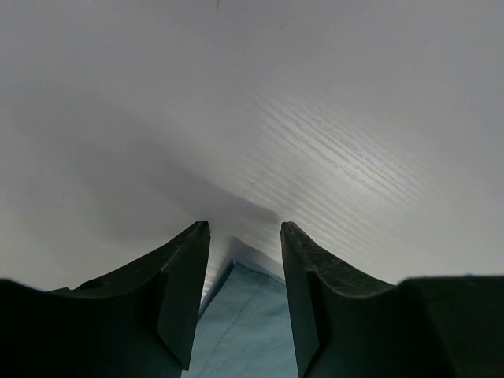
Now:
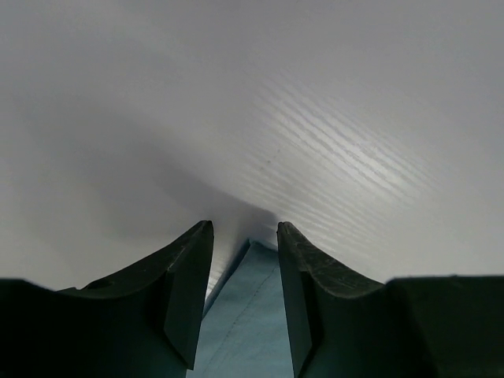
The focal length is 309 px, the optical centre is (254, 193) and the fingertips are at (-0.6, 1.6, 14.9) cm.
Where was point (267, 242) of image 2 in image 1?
[251, 263]
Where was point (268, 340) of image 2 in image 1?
[252, 357]
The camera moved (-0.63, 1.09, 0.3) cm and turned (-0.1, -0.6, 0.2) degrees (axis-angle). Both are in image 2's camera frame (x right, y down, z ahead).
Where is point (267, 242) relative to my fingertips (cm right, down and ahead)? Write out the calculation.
Same point in image 1: (251, 263)
Lens distortion: small
Without the rotation = (251, 263) rotated by (0.1, 0.6, -0.2) degrees = (254, 262)
Parallax in y = 262 − 242 = 20 px
Pixels from centre = 262 − 193 = 69 px
Depth = (focal length × move down − pixels from centre × move ahead) ÷ parallax = (309 × 1.09 − 69 × 0.3) ÷ 20 = (336.81 − 20.7) ÷ 20 = 316.11 ÷ 20 = 15.8 cm
Right of the camera = (x − centre x) × depth ÷ focal length = (267 − 254) × 15.8 ÷ 309 = 0.7 cm
Down from the camera = (y − centre y) × depth ÷ focal length = (242 − 193) × 15.8 ÷ 309 = 2.5 cm
Offset = (right, down, depth) − fingertips = (0.7, 2.5, 15.8) − (-0.6, 1.6, 14.9) = (1.3, 0.9, 0.9) cm
Between the fingers? maybe
